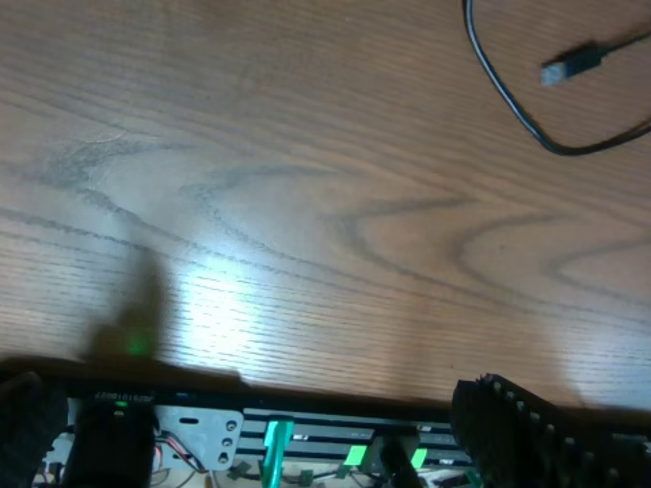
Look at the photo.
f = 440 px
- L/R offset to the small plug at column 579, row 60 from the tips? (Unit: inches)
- 8.8in right.
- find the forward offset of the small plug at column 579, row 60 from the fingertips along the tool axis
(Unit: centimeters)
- 26.0cm in the pointing direction.
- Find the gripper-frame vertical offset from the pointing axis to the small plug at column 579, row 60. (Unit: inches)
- Move the gripper 2.1in up.
